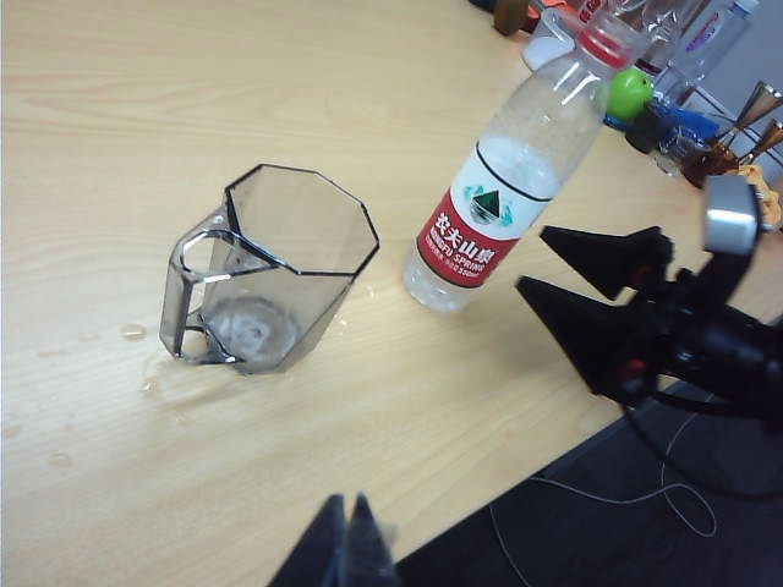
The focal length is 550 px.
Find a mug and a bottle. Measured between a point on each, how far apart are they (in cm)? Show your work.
Mug: pixel (263, 273), depth ~ 25.9 cm
Bottle: pixel (514, 165), depth ~ 33.1 cm
Gap in the image plane ~ 14.7 cm
Depth gap = 33.1 - 25.9 = 7.2 cm
Distance = sqrt(gap in the image plane**2 + depth gap**2) = sqrt(14.7**2 + 7.2**2) = 16.4 cm
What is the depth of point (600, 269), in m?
0.431
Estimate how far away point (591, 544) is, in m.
1.323
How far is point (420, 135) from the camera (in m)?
0.632
